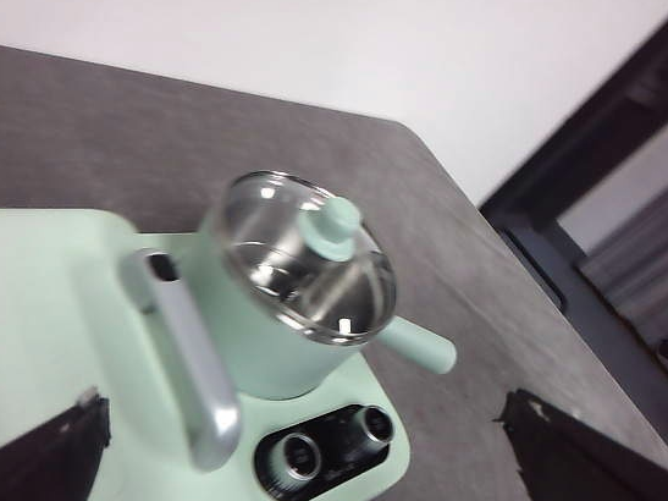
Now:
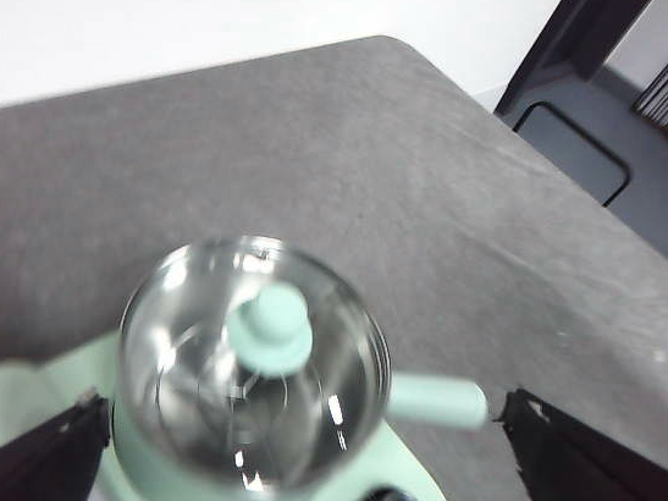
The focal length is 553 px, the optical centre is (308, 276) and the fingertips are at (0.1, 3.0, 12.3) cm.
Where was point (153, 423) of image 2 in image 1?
[236, 261]
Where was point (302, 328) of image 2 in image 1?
[353, 233]
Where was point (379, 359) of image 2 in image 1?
[387, 289]
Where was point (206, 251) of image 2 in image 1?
[288, 181]
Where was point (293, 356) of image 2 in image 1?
[341, 252]
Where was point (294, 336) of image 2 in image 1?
[346, 237]
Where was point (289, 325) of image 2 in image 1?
[346, 226]
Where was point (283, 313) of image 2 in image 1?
[345, 217]
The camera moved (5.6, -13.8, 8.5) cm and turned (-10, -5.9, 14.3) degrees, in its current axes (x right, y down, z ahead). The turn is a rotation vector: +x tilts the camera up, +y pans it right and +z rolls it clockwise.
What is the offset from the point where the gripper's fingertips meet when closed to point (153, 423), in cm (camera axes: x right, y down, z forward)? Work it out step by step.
Same point in image 1: (236, 261)
Lens distortion: small
Corrected for the turn = (236, 261) rotated by (10, 5.9, -14.3) degrees = (279, 176)
Parallax in y = 176 - 423 = -247 px
Pixels from centre = 176 - 276 = -100 px
Depth = (focal length * move down - pixels from centre * move ahead) / parallax = (553 * (-13.8) - (-100) * 8.5) / (-247) = (-7631.4 - (-850)) / (-247) = -6781.4 / (-247) = 27.5 cm
Right of the camera = (x - centre x) * depth / focal length = (153 - 308) * 27.5 / 553 = -7.7 cm
Down from the camera = (y - centre y) * depth / focal length = (423 - 276) * 27.5 / 553 = 7.3 cm
From the fingertips = (right, down, depth) - fingertips = (-7.7, 7.3, 27.5) - (0.1, 3.0, 12.3) = (-7.8, 4.3, 15.2) cm
Would the fingertips close on that exact spot? no
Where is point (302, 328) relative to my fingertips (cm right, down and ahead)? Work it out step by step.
Same point in image 1: (353, 233)
Lens distortion: small
Corrected for the turn = (353, 233) rotated by (10, 5.9, -14.3) degrees = (388, 116)
Parallax in y = 116 - 328 = -212 px
Pixels from centre = 116 - 276 = -160 px
Depth = (focal length * move down - pixels from centre * move ahead) / parallax = (553 * (-13.8) - (-160) * 8.5) / (-212) = (-7631.4 - (-1360)) / (-212) = -6271.4 / (-212) = 29.6 cm
Right of the camera = (x - centre x) * depth / focal length = (302 - 308) * 29.6 / 553 = -0.3 cm
Down from the camera = (y - centre y) * depth / focal length = (328 - 276) * 29.6 / 553 = 2.8 cm
From the fingertips = (right, down, depth) - fingertips = (-0.3, 2.8, 29.6) - (0.1, 3.0, 12.3) = (-0.4, -0.2, 17.3) cm
Would the fingertips close on that exact spot? no
